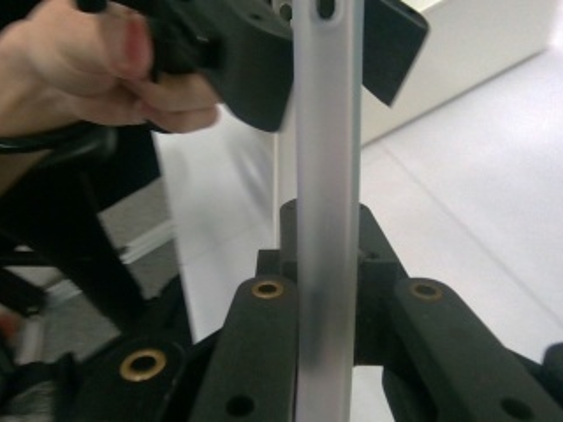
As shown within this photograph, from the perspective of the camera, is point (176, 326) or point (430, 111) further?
point (176, 326)

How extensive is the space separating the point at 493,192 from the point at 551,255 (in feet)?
0.188

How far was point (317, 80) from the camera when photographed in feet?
0.222

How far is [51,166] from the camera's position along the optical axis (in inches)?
13.87

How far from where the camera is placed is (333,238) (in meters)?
0.074

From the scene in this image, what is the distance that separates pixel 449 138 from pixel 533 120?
60 millimetres

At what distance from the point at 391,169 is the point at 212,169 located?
18.5cm

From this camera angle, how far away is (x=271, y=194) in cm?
34.1

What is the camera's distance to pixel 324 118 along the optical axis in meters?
0.069

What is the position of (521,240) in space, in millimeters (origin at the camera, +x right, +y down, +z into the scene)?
(149, 18, 233)

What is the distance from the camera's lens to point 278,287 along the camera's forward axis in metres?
0.074

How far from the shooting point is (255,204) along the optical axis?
1.121 feet

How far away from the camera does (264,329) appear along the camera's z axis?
0.205ft

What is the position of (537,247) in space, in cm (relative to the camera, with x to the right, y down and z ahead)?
(15.4, 2.2, 22.7)

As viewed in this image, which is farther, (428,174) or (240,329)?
(428,174)

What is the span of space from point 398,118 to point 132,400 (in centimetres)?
31.3

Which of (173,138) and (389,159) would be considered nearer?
(389,159)

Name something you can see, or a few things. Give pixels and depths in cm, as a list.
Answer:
- case (328, 159): 7.1 cm
- white bin (477, 44): 29.7 cm
